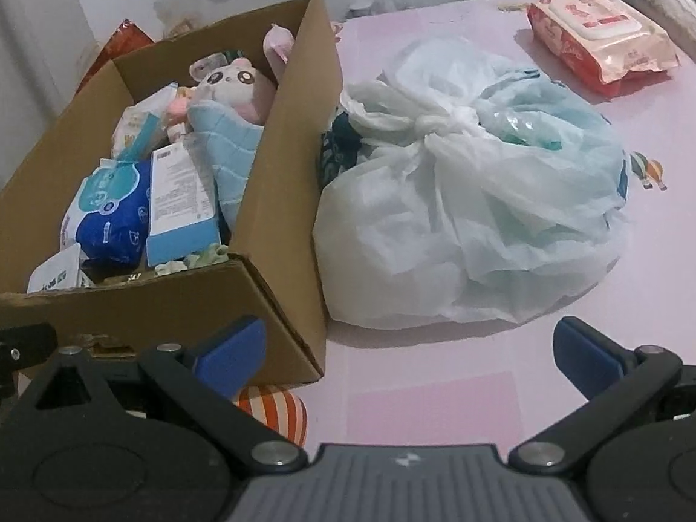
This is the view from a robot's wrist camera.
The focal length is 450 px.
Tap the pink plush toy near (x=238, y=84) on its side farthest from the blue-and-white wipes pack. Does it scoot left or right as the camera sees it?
Left.
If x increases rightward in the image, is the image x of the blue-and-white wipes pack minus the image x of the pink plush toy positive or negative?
Negative.
